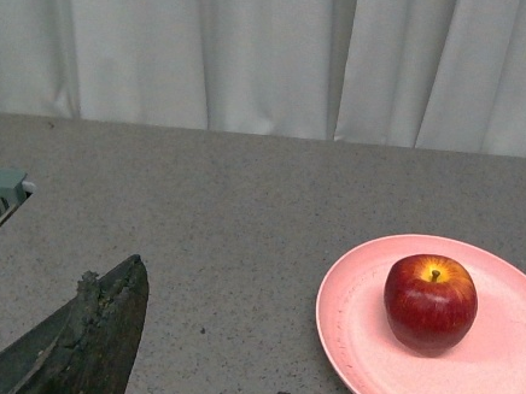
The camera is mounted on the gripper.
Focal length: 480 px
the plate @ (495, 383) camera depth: 400 mm.
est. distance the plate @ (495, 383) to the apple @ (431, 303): 94 mm.
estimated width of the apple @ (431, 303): 75 mm.
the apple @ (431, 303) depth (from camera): 383 mm.
